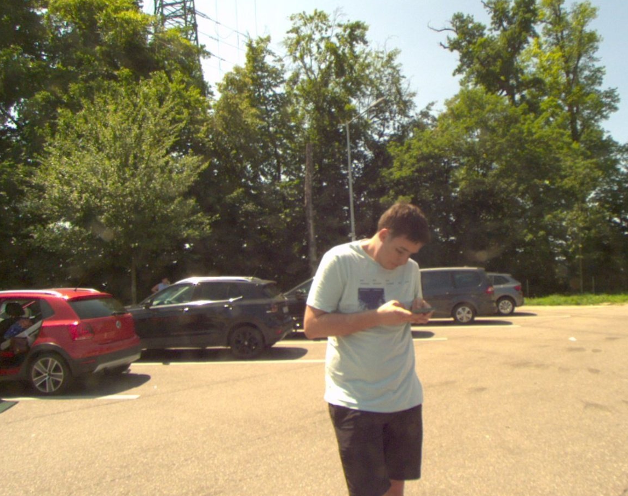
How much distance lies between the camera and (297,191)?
92.2 feet

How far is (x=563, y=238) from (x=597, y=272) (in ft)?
29.6

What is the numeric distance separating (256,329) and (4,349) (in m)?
3.92

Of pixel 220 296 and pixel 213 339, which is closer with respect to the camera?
pixel 213 339

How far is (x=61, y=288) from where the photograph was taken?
2104 centimetres

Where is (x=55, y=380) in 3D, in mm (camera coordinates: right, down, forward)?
(-3515, 1838, 7052)

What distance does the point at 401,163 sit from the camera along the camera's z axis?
1087 inches

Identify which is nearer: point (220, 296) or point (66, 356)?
point (66, 356)

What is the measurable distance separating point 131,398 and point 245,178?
1866 cm

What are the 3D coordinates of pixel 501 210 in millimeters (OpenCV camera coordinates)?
(12466, -2423, 32089)

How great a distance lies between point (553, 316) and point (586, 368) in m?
9.52

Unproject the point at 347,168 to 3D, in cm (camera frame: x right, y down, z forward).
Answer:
(207, -452, 2893)

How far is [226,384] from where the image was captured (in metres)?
7.98

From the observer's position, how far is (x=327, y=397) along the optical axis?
2.11 m

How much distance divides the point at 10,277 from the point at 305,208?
43.3 ft

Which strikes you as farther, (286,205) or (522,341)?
(286,205)

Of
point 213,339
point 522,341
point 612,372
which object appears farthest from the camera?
point 522,341

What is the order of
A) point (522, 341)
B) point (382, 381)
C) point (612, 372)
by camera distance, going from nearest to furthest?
point (382, 381), point (612, 372), point (522, 341)

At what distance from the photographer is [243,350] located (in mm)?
9245

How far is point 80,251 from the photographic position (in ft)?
66.4

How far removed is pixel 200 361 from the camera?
10366 millimetres

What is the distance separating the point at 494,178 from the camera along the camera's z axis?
26.8 m

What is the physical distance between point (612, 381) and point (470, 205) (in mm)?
21102
